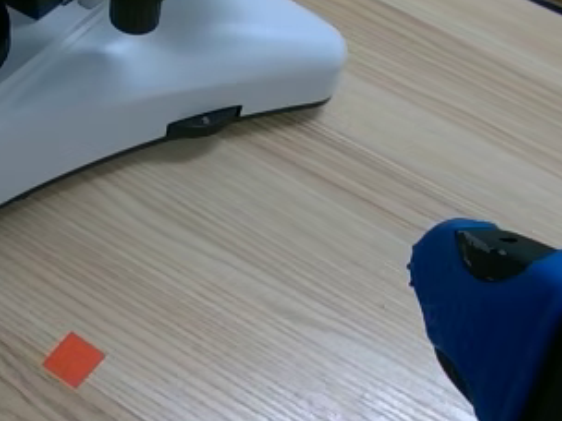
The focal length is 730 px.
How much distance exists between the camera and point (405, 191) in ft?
1.300

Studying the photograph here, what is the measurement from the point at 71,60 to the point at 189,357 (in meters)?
0.139

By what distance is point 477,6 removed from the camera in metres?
0.508

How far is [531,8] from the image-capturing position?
0.521 m

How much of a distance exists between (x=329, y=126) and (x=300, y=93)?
1.21 inches

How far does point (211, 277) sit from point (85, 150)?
0.083 m

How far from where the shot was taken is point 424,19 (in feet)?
1.597

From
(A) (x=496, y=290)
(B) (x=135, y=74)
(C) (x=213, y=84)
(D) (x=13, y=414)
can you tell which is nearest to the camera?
(A) (x=496, y=290)

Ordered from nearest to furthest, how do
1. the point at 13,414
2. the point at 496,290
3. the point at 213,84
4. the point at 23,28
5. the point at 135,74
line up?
the point at 496,290 → the point at 13,414 → the point at 23,28 → the point at 135,74 → the point at 213,84

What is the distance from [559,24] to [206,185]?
0.957 feet

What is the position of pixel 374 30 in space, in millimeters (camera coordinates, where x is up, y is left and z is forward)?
(114, -58, 470)

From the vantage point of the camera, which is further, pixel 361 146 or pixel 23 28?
pixel 361 146

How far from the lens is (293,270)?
350 millimetres

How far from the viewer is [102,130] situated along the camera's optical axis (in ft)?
1.074

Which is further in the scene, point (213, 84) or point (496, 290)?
point (213, 84)

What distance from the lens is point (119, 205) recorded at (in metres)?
0.348

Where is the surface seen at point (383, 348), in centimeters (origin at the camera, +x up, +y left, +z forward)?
(-6.3, -4.6, 33.7)

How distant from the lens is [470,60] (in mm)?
472

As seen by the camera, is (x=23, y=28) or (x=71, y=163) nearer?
(x=23, y=28)

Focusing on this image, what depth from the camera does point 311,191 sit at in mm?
381

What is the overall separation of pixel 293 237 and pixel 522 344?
0.266m

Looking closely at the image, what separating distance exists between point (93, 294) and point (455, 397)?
16.8 centimetres

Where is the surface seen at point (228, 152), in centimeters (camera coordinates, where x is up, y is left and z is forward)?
(3.1, 2.9, 38.4)
